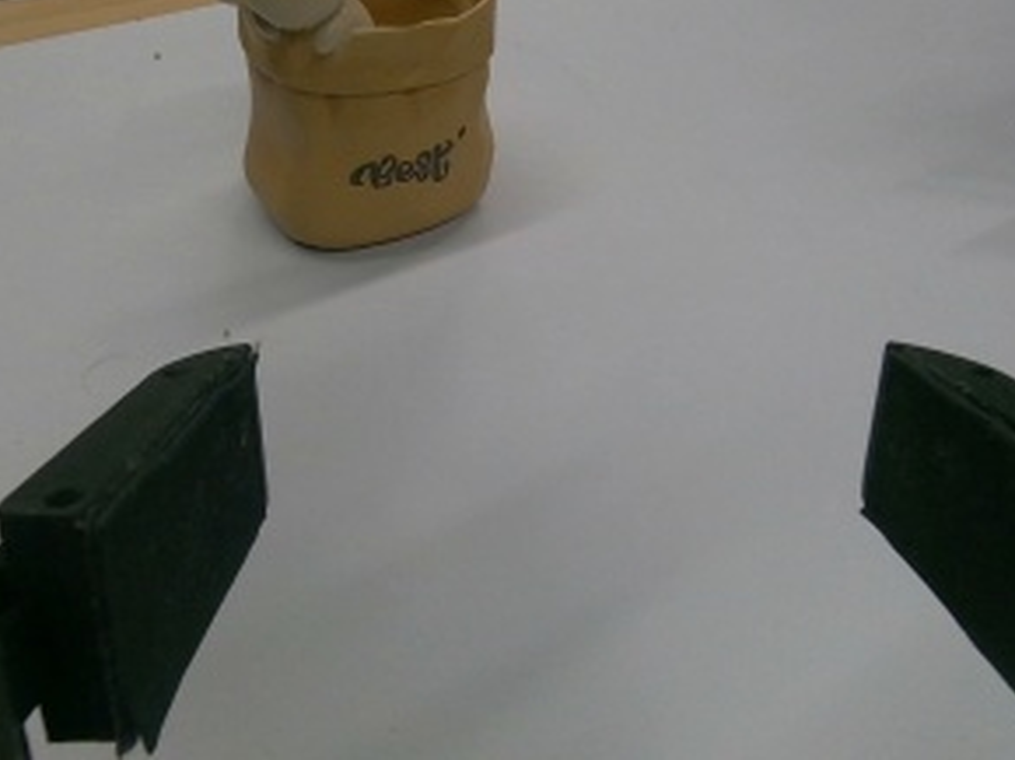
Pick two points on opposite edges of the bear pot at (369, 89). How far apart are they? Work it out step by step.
True size ≈ 7.2 cm
Opposite edges: (250, 85), (488, 85)
Apparent size = 488 − 250 = 238 px
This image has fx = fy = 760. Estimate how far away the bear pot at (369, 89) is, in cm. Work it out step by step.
Depth = focal length × true size ÷ apparent size = 760 × 7.2 ÷ 238 = 23.0 cm
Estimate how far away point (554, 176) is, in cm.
29.4
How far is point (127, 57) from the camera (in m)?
0.33
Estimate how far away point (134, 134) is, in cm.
29.7
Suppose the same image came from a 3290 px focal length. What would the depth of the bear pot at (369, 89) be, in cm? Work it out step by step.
Depth = focal length × true size ÷ apparent size = 3290 × 7.2 ÷ 238 = 99.5 cm
